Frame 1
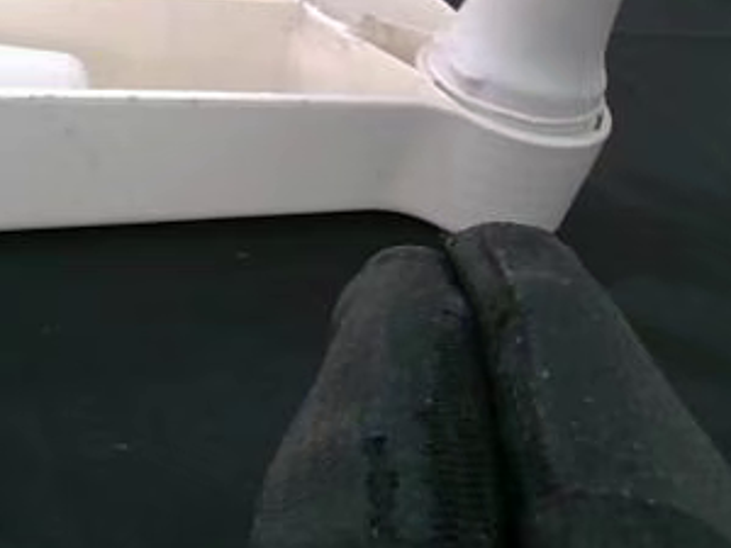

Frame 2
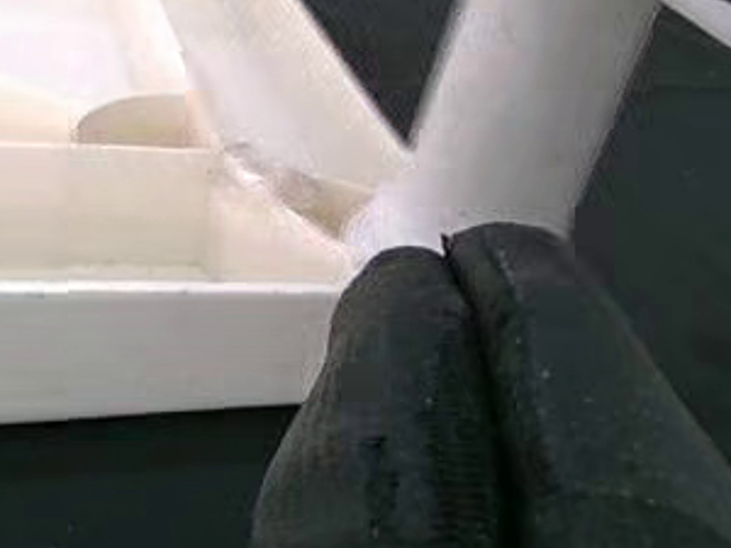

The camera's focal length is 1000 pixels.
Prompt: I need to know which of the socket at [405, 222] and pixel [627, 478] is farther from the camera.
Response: The socket at [405, 222].

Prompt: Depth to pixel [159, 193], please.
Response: 24.4cm.

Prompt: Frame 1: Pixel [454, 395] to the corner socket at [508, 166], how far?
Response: 18.1cm.

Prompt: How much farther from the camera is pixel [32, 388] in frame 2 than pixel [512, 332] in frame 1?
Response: 13.4cm.

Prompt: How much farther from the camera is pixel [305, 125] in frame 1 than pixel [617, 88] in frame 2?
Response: 3.1cm.

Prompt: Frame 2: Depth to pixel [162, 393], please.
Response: 21.7cm.

